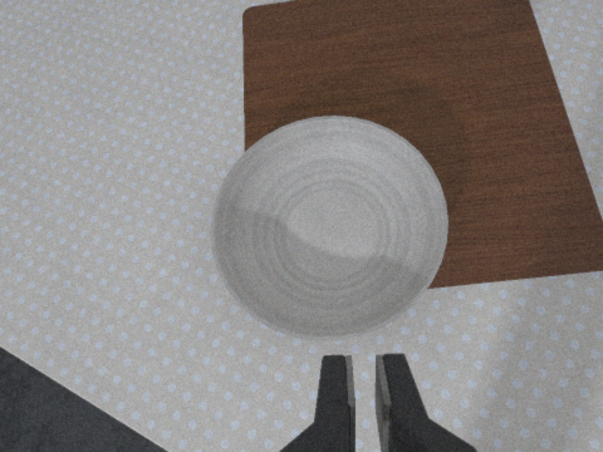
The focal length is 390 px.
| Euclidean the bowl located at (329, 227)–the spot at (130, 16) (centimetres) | 36.1 |
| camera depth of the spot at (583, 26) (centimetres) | 38.2 |
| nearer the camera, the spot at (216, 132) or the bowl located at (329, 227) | bowl located at (329, 227) |
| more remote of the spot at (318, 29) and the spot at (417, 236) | spot at (318, 29) |
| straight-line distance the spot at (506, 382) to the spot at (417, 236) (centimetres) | 13.2 |
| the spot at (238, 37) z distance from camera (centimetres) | 44.9 |
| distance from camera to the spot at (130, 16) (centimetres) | 48.5 |
